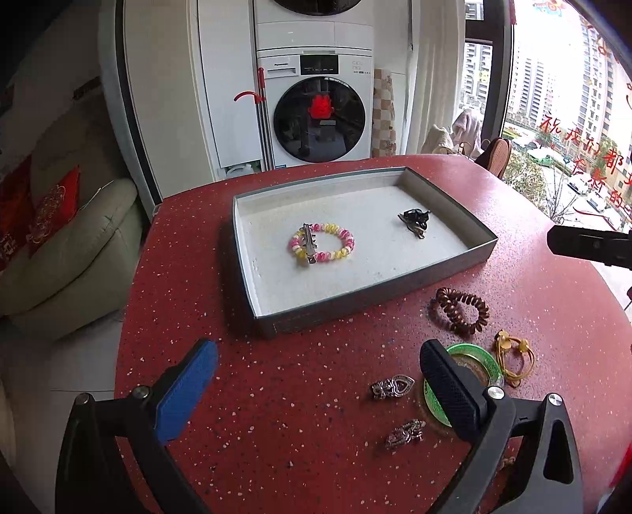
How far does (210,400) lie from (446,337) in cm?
21.5

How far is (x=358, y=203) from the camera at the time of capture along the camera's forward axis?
348 mm

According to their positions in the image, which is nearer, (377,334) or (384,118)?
(377,334)

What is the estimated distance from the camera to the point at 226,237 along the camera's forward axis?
31.1 centimetres

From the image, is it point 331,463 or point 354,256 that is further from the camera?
point 354,256

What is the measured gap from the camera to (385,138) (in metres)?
1.301

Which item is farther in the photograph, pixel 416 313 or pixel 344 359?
pixel 416 313

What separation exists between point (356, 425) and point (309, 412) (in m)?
0.036

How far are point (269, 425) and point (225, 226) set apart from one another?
269 millimetres

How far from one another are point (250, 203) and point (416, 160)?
15.40 inches

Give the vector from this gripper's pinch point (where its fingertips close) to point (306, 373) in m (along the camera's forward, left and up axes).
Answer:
(0.053, 0.010, -0.048)

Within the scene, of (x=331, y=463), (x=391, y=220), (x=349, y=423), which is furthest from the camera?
(x=391, y=220)

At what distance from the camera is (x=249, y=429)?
15.1 centimetres

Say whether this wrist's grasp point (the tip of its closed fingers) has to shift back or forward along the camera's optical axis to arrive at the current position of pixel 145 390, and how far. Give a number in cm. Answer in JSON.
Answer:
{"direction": "back", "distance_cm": 6.9}

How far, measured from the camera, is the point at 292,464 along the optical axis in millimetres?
132

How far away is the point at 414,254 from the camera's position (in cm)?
26.9

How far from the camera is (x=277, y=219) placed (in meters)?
0.328

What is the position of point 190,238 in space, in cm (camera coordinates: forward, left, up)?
(31.7, 18.5, 4.7)

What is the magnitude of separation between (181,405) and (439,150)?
3.505 ft

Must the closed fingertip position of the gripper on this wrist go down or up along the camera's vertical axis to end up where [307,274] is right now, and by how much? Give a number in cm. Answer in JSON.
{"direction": "up", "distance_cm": 3.0}

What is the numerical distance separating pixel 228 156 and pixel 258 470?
132.0 centimetres

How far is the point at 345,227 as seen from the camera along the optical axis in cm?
30.8

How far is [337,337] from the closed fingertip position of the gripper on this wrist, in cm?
8.1

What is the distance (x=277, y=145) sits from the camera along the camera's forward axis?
1129 mm

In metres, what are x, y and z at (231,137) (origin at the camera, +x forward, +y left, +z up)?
(1.059, 0.446, 0.680)

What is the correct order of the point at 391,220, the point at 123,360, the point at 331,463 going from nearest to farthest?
the point at 331,463
the point at 123,360
the point at 391,220

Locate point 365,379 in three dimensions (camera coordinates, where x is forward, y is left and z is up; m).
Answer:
(0.178, -0.037, -0.086)
